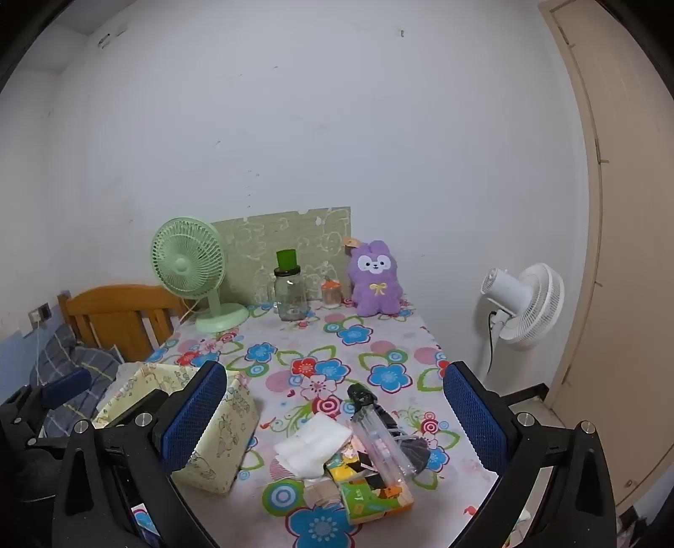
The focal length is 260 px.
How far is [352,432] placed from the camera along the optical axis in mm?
280

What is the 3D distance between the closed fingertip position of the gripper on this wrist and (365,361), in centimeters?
38.3

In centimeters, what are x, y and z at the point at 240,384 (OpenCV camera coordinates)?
(-12.8, 13.1, 32.1)

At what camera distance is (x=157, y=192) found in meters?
0.688

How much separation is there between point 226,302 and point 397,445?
747 mm

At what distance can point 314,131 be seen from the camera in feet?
2.143

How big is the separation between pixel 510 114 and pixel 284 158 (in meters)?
0.801

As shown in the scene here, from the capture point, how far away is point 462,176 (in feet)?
2.278

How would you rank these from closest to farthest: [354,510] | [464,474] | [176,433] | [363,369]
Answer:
[176,433], [354,510], [464,474], [363,369]

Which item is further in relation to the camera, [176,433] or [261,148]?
[261,148]

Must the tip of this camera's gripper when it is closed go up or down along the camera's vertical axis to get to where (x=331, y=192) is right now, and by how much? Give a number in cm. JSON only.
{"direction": "up", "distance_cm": 31.5}

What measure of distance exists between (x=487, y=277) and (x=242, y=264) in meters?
0.773

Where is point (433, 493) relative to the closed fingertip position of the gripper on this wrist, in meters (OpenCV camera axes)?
(0.114, 0.203, 0.087)

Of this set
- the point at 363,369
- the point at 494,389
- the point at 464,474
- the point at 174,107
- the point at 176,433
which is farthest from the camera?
the point at 494,389

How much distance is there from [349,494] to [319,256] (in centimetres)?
65.5

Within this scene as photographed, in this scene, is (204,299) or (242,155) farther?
(204,299)

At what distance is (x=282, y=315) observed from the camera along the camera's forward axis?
0.689 m

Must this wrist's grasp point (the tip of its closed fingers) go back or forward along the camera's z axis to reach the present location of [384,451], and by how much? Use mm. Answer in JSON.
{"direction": "forward", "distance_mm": 107}

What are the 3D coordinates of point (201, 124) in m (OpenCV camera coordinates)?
(-0.425, -0.523, 0.622)

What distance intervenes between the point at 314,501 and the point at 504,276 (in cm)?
72.1

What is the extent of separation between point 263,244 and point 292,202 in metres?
0.156

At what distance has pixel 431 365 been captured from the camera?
456 millimetres

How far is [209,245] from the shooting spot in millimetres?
555

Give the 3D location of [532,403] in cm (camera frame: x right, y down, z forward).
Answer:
(108.1, 62.6, 101.1)

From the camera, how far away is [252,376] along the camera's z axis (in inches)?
18.57

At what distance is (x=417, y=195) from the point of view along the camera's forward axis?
0.720 meters

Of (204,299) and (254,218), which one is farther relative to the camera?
(204,299)
